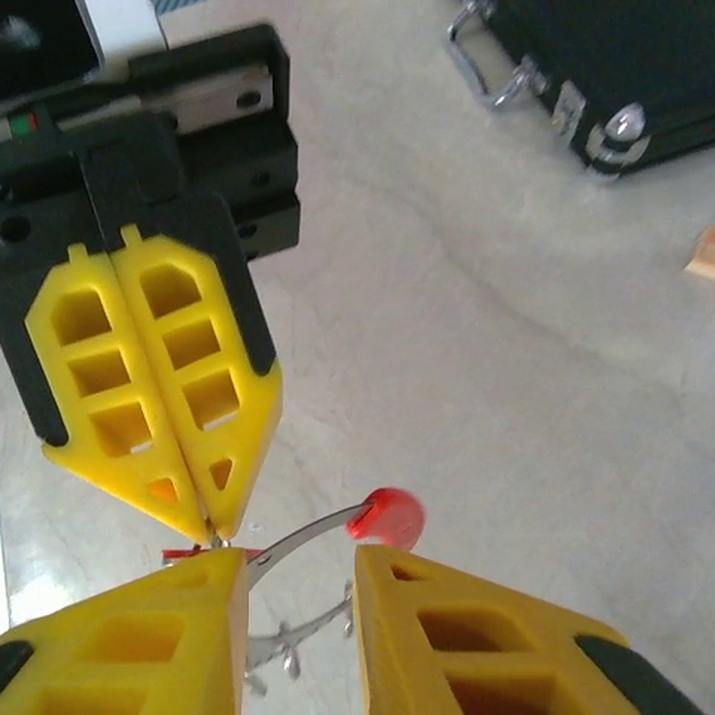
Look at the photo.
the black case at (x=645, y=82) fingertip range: 43 cm.
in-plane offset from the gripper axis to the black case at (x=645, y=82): Right: 23 cm; up: 7 cm.
